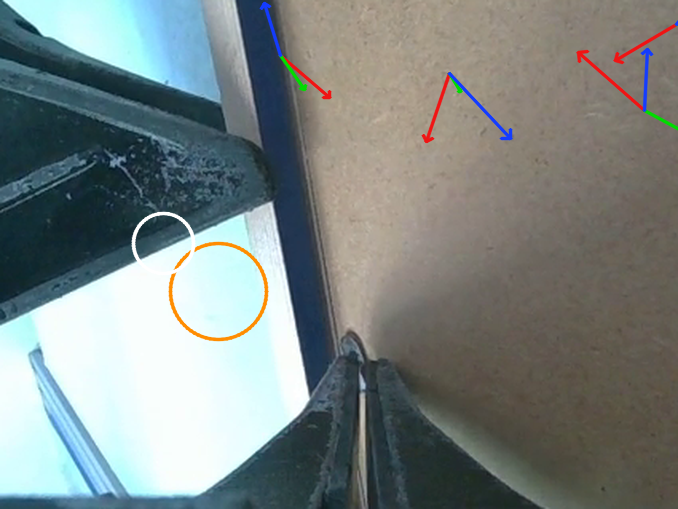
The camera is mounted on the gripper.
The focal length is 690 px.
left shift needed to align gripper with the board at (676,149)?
No.
